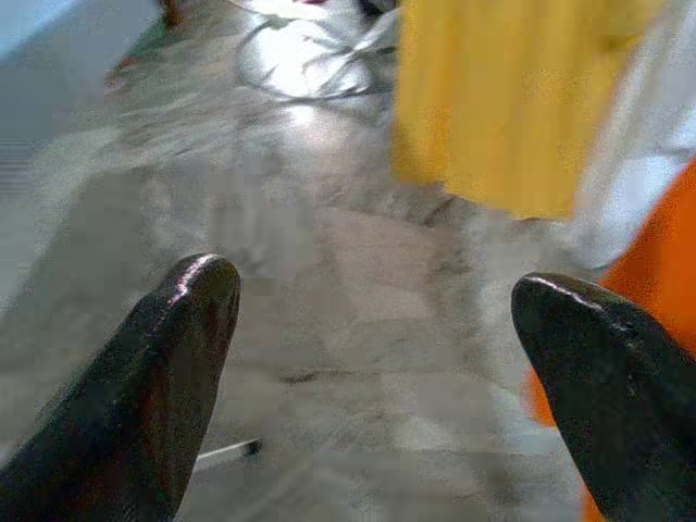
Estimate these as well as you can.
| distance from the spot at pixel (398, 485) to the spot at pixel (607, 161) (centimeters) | 69.9 |
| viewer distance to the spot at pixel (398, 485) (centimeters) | 76.5 |
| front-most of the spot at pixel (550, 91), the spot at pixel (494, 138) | spot at pixel (550, 91) |
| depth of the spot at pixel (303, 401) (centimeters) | 84.0 |
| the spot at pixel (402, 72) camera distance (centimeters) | 93.4 |
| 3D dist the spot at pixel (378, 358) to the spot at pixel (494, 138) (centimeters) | 51.0 |
